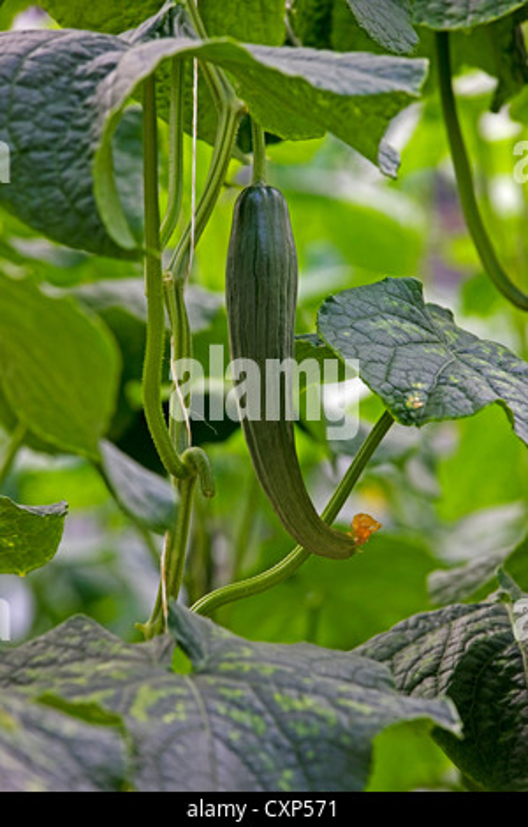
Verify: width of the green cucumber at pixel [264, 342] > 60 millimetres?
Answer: no
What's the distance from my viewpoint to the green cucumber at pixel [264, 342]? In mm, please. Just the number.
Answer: 1048
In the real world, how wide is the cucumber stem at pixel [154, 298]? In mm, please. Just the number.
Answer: 9
